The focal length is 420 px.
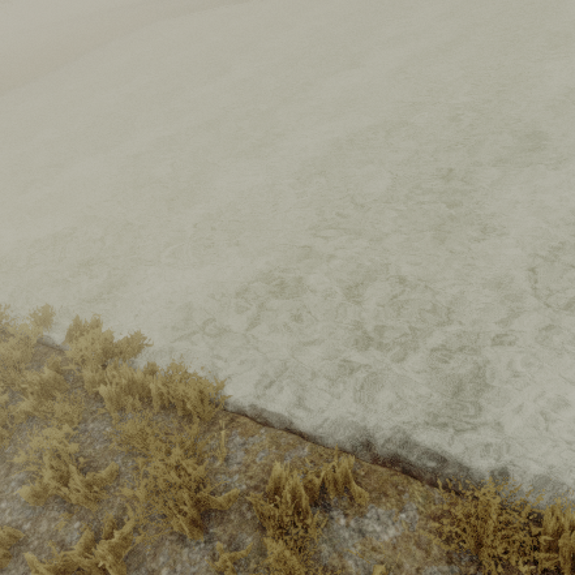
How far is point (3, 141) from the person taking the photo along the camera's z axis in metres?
15.4

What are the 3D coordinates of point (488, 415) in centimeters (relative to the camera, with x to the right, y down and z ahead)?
(188, 120, 403)

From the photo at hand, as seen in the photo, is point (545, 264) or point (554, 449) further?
point (545, 264)

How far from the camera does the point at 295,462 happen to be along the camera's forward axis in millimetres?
3618

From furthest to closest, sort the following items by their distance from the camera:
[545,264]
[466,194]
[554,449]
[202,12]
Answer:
[202,12] → [466,194] → [545,264] → [554,449]

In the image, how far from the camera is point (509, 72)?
10.3m

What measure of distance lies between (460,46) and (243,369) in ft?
41.0

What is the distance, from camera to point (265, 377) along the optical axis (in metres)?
4.81

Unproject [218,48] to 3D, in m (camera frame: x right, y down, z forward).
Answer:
(-3.32, -11.38, 19.70)

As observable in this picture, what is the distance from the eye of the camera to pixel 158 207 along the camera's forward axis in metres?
8.79

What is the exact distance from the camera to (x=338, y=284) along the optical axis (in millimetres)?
5859

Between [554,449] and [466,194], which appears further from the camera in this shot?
[466,194]

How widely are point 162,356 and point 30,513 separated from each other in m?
2.16

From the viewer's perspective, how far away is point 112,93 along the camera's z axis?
17330 mm

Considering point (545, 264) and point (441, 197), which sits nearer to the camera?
point (545, 264)

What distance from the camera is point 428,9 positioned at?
17.1 m

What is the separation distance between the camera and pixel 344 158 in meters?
8.64

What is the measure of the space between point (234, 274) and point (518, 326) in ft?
12.7

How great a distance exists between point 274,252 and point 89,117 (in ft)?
41.4

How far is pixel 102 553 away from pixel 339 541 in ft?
5.63

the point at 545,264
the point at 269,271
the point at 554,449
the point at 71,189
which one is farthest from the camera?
the point at 71,189

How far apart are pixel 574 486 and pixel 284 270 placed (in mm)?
4159
